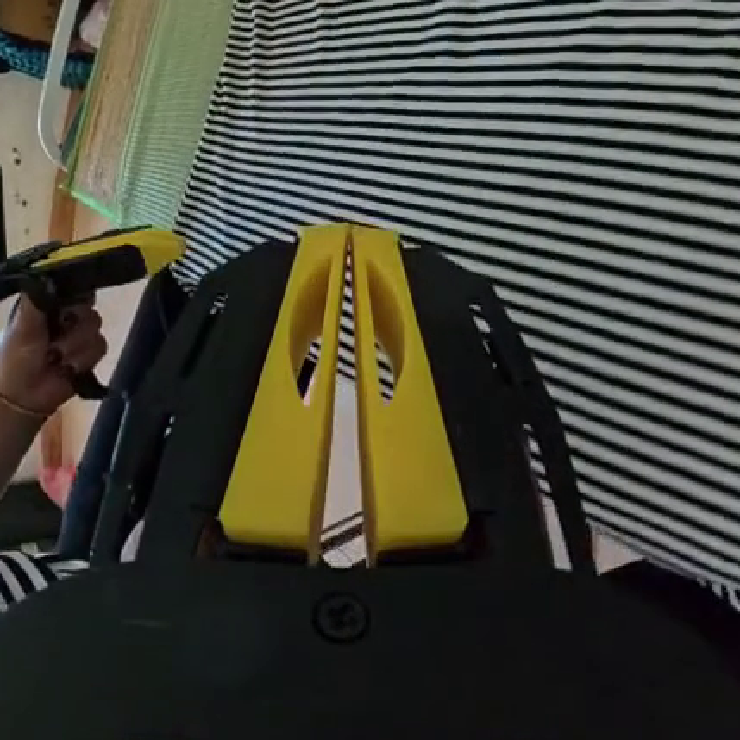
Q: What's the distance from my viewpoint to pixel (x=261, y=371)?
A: 8.2 centimeters
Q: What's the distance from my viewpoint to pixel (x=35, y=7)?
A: 144.1 centimeters
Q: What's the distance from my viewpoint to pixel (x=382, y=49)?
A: 29.7 centimeters
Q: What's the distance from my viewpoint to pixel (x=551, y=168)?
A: 23.3 centimeters
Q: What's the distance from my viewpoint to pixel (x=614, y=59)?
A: 19.8 centimeters
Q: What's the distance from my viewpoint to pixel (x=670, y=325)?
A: 20.4 centimeters
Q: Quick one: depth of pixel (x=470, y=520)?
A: 7.0 centimeters
